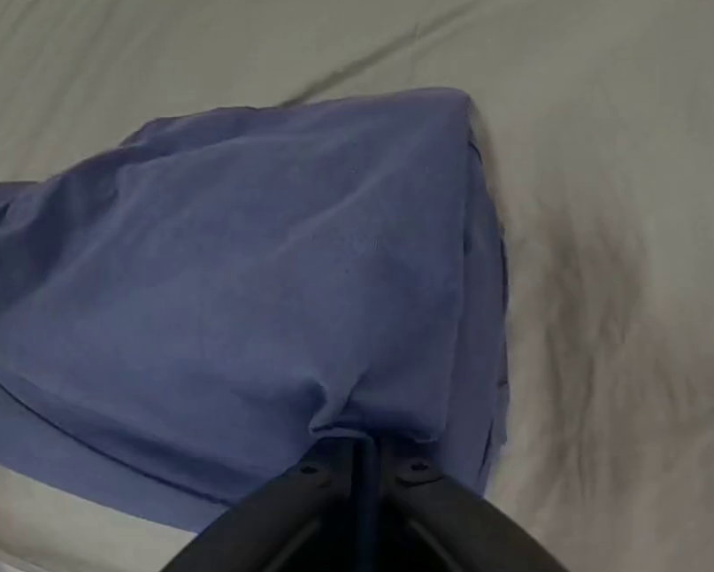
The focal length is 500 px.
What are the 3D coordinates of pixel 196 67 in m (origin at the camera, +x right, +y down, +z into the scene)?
(-0.097, -0.128, 0.271)

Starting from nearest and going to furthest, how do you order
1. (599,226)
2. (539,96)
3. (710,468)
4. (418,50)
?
(710,468) < (599,226) < (539,96) < (418,50)

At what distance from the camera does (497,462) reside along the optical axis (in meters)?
0.15

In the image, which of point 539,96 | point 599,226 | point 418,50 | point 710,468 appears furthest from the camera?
point 418,50

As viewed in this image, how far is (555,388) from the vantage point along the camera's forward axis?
0.16 metres

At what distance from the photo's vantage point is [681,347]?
0.498 feet

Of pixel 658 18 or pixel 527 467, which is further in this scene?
pixel 658 18

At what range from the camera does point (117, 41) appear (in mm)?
311

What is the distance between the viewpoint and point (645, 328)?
158 mm

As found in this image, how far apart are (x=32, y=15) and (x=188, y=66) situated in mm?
290

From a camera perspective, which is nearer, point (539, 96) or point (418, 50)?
point (539, 96)

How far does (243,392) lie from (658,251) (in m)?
0.16

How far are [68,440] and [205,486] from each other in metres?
0.07

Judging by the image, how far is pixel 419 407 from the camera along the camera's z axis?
0.421 ft

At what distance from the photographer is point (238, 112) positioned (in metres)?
0.23

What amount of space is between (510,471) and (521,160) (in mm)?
121

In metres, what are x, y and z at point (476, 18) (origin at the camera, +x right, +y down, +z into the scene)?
(0.063, -0.139, 0.233)

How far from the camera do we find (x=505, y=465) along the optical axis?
153 mm

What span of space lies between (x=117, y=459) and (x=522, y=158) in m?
0.20

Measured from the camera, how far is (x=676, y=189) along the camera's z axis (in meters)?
0.17

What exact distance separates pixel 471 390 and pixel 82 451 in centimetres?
15.6

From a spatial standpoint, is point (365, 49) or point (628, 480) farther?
point (365, 49)

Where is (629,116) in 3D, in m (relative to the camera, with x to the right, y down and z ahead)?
(0.120, -0.072, 0.191)
